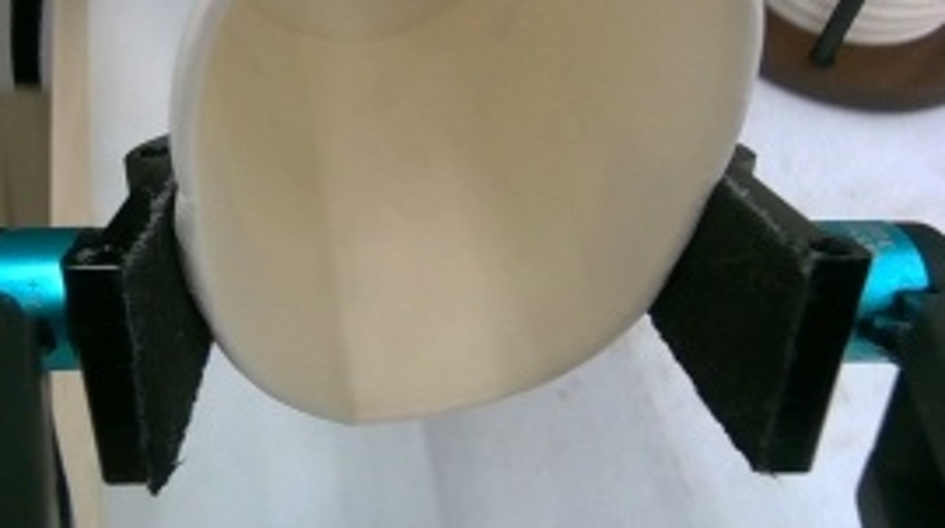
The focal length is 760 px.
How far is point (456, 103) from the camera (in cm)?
12.4
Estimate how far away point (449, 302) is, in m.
0.108
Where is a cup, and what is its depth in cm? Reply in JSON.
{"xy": [453, 120], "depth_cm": 12.3}
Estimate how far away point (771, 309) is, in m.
0.079
